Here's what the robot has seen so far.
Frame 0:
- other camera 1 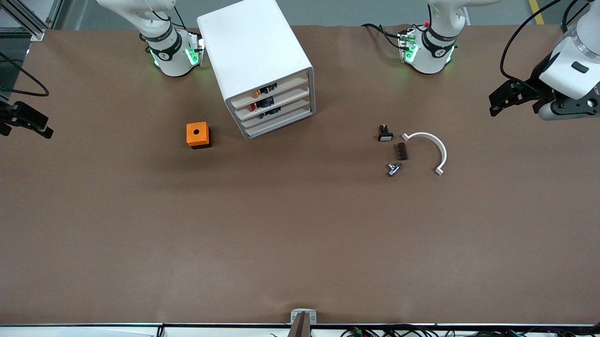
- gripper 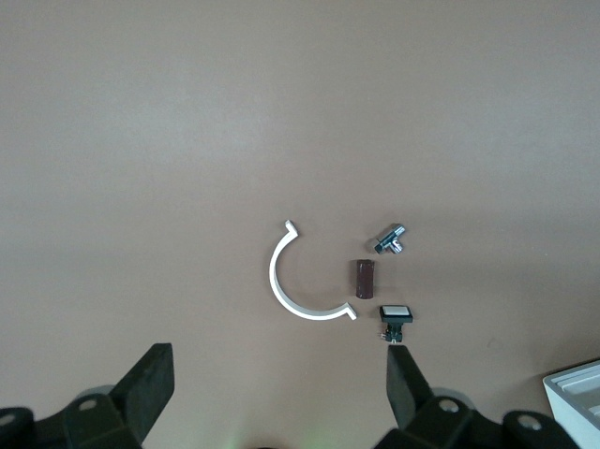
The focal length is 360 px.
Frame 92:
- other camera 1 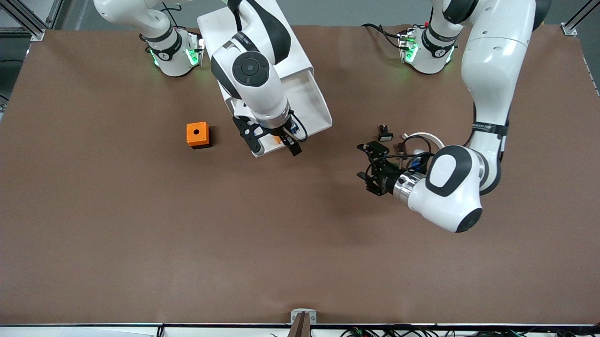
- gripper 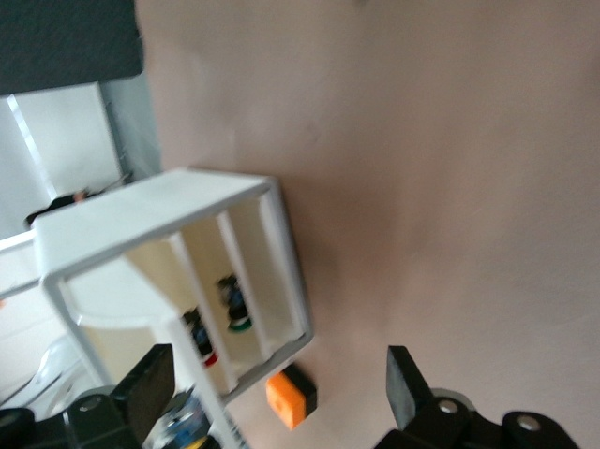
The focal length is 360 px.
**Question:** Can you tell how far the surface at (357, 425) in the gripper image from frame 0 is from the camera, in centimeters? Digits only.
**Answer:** 67.0

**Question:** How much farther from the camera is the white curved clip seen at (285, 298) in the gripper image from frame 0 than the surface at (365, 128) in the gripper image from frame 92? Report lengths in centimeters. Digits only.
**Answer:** 26.4

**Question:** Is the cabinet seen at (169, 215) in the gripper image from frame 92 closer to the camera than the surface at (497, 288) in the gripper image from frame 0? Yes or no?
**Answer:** Yes.

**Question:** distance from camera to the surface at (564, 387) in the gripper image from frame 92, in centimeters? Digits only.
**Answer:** 29.1

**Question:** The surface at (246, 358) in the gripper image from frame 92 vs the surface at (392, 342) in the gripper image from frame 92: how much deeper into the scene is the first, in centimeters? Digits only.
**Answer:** 11.0

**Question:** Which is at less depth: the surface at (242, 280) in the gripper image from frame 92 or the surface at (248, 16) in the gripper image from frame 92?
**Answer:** surface at (248, 16) in the gripper image from frame 92

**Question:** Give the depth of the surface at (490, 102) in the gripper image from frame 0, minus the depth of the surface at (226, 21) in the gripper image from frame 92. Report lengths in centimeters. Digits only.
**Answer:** 10.3

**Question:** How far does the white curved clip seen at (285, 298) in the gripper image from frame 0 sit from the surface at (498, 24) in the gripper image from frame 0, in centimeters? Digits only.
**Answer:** 54.2

